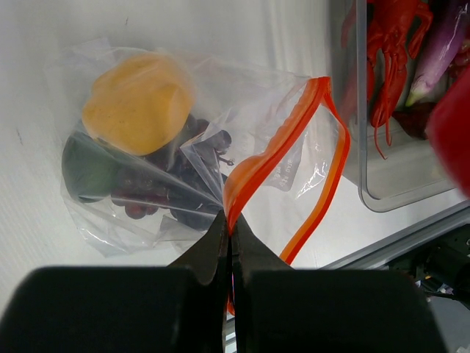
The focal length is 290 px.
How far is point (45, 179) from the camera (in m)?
0.296
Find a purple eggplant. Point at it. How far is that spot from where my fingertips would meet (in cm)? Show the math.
Where the fingertips would meet: pixel (232, 216), depth ~ 14.9 cm
Purple eggplant: pixel (448, 32), depth ~ 34.8 cm
Forward = object depth - fingertip depth = 34.8 - 14.9 = 19.9 cm
Right of the fingertips ~ 26.3 cm
Down from the fingertips ~ -19.9 cm
Total distance = sqrt(forward**2 + right**2 + down**2) = sqrt(19.9**2 + 26.3**2 + (-19.9)**2) = 38.5 cm
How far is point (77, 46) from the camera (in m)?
0.272
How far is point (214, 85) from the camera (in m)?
0.321
